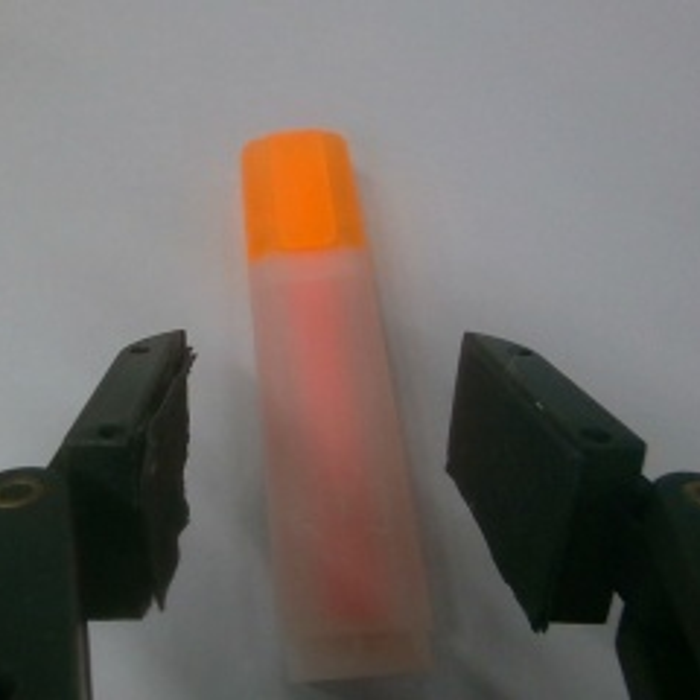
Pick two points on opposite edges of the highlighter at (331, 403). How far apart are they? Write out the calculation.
Physical size ~ 2.4 cm
Edges: (264, 411), (392, 397)
Size in the image = sqrt((392 - 264)**2 + (411 - 397)**2) = 129 px
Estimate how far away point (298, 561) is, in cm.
10.7
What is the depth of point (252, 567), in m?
0.118
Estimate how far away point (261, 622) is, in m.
0.114
